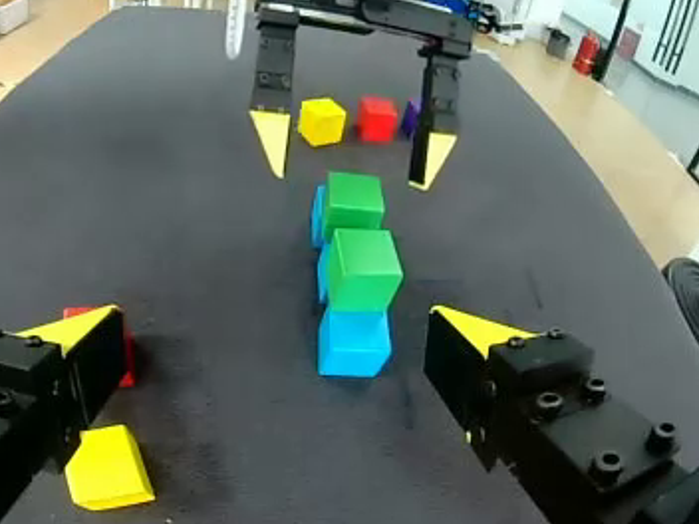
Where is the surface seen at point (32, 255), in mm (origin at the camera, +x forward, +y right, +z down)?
(210, -195, 6)

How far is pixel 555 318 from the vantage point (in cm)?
27.3

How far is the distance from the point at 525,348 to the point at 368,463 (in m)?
0.139

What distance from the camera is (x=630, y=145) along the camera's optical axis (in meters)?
2.602

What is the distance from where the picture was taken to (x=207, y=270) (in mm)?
242

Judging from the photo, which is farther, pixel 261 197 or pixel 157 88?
pixel 157 88

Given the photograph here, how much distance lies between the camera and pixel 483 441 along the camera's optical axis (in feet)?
0.264

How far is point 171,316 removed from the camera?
0.706 ft

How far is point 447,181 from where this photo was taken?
1.182ft

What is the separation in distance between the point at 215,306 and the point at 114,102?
258mm

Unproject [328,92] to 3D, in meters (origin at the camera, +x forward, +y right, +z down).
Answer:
(0.433, -0.021, -0.185)

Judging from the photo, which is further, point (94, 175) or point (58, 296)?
point (94, 175)

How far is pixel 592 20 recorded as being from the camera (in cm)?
355.8

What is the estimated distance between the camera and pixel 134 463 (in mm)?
134

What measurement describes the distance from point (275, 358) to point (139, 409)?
0.075 meters

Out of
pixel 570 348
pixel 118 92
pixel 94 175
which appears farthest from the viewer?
pixel 118 92

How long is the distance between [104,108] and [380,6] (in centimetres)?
28.3

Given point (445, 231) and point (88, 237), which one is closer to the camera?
point (88, 237)

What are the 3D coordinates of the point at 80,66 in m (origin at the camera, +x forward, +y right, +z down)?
(0.373, -0.310, -0.214)

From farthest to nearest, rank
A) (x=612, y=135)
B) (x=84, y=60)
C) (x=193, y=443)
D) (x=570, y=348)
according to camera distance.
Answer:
(x=612, y=135) > (x=84, y=60) > (x=193, y=443) > (x=570, y=348)

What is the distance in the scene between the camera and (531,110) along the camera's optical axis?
52.4cm

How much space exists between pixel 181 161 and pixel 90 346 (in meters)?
0.252

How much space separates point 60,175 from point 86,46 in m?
0.283
